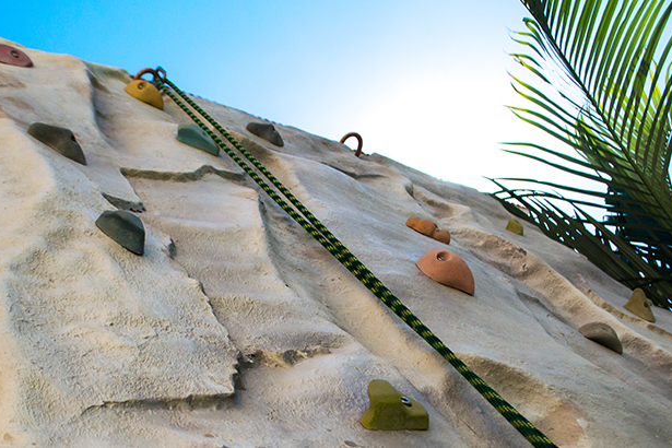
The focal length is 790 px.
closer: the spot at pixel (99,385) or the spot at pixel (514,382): The spot at pixel (99,385)
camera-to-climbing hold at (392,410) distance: 1.2 meters
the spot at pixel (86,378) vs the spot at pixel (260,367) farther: The spot at pixel (260,367)
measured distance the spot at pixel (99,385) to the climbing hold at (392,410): 0.4 meters
